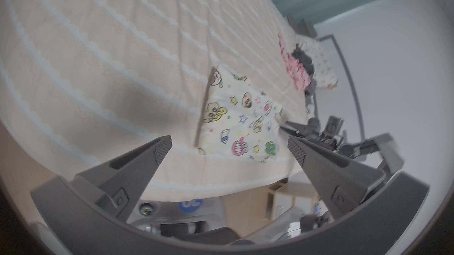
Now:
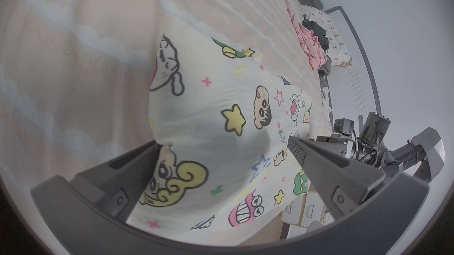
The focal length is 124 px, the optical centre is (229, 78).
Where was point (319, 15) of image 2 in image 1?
[311, 43]
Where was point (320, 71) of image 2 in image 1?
[306, 91]
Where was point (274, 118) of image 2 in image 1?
[253, 107]
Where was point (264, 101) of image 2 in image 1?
[248, 98]
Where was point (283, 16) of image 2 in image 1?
[273, 50]
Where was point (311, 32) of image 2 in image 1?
[297, 60]
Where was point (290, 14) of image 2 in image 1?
[281, 47]
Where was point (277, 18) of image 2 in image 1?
[267, 53]
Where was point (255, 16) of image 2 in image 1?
[251, 56]
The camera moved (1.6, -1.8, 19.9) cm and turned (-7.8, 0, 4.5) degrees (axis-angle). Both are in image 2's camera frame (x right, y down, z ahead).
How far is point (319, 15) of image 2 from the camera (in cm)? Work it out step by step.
Same point in image 1: (311, 43)
Lens distortion: too large to triangulate
Estimated depth: about 98.8 cm
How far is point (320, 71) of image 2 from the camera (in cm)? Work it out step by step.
Same point in image 1: (306, 91)
Lens distortion: too large to triangulate
Estimated depth: about 72.0 cm
